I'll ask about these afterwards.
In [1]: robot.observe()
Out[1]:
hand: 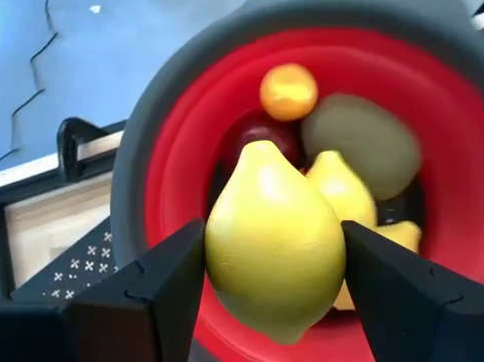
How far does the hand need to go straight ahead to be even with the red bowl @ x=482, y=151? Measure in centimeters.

5.9

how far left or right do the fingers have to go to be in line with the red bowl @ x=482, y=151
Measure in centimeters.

10.8 right

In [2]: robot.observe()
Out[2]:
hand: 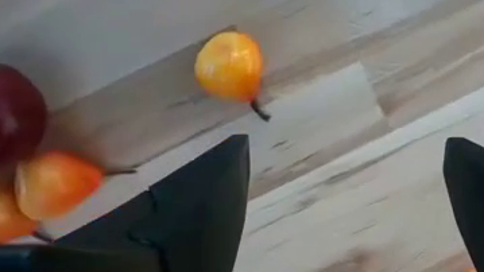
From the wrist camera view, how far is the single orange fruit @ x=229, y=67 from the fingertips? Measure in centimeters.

10.1

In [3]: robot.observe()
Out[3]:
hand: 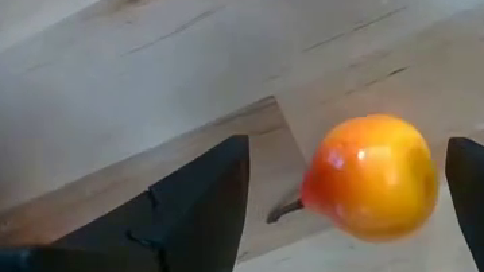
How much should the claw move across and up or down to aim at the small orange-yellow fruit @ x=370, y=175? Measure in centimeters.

0.6 right / 0.4 down

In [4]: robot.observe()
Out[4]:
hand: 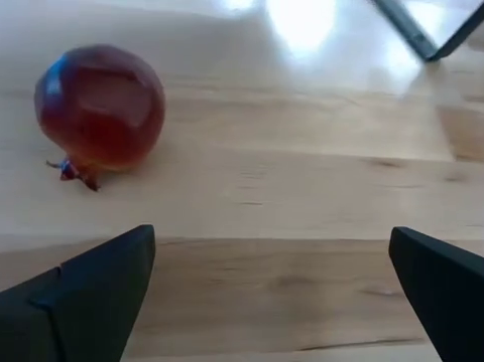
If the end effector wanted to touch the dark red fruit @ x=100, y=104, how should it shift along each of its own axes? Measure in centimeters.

6.0 left / 4.2 up / 2.0 forward

